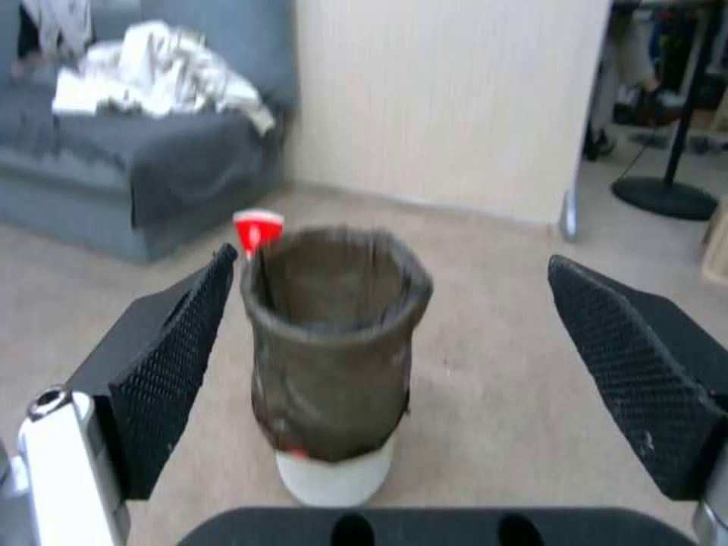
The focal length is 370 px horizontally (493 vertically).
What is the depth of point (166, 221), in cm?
108.8
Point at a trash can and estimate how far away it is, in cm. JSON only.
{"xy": [337, 296], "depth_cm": 65.8}
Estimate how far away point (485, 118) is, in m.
1.412
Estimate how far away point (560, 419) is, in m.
0.706
